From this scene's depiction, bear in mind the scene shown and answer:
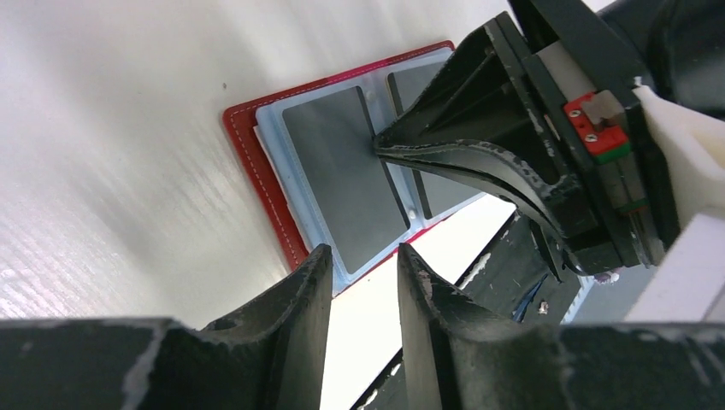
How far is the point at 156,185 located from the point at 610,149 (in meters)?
0.155

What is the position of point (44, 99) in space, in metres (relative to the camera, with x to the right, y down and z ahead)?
(-0.112, -0.037, 0.127)

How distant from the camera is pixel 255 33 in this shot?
16.8 cm

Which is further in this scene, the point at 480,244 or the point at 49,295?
the point at 480,244

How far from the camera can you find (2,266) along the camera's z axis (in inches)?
4.78

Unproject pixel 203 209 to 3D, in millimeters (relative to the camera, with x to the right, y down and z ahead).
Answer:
(-70, 1, 157)

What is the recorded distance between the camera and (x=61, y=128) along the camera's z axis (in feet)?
0.424

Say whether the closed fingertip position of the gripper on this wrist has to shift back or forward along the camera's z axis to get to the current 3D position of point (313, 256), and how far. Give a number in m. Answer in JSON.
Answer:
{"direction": "back", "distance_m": 0.024}

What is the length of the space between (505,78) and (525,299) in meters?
0.202

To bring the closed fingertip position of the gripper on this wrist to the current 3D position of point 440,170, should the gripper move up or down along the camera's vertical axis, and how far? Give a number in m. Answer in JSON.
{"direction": "up", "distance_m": 0.035}

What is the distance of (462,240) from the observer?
0.827 feet

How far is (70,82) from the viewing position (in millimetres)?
131

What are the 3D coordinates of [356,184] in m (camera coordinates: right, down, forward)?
(-0.006, -0.011, 0.192)

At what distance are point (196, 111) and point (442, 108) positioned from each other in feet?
0.347

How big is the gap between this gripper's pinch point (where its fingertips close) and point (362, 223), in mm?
45

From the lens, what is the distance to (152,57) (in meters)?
0.145

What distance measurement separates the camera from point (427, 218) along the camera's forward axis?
0.721 ft

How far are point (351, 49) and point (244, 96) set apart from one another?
0.067 meters

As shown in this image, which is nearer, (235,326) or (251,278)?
(235,326)

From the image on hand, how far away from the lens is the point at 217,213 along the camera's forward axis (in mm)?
160

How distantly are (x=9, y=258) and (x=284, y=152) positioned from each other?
0.102m

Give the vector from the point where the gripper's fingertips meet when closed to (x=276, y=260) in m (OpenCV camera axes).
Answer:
(-0.042, 0.007, 0.027)

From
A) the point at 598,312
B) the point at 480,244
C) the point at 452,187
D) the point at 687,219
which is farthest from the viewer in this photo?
the point at 598,312

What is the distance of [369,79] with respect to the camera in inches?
7.84

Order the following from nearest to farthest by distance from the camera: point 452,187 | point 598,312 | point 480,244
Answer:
point 452,187, point 480,244, point 598,312

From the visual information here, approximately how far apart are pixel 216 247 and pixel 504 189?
0.401 feet

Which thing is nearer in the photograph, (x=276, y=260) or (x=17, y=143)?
(x=17, y=143)
